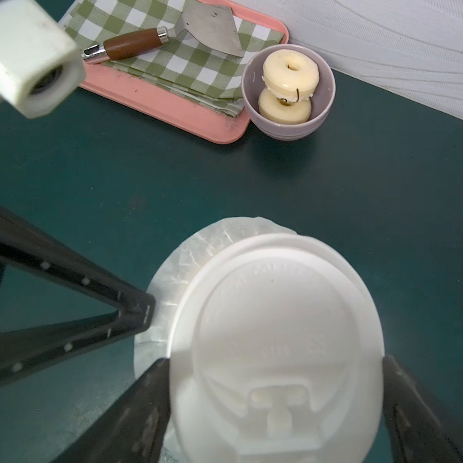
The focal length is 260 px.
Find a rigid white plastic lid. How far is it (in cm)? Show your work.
Position in the image: (273, 320)
Endpoints: (168, 348), (383, 348)
Size in pixels = 383 - 168 = 215 px
Real size ≈ 8.2 cm
Distance = focal length × real size / size in pixels = 260 × 8.2 / 215 = 9.9 cm
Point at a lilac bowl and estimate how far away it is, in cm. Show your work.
Position in the image: (294, 130)
Endpoints: (265, 133), (307, 48)
Size in pixels = √((307 - 265)² + (133 - 48)²) = 95 px
Real size ≈ 12.4 cm
Distance = focal length × real size / size in pixels = 260 × 12.4 / 95 = 33.9 cm
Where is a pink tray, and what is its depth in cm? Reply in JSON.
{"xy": [173, 116], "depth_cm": 37.9}
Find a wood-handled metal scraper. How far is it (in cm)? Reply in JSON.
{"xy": [210, 28], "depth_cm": 40.6}
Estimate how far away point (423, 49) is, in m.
0.352
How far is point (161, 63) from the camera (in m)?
0.401
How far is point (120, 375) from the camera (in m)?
0.289
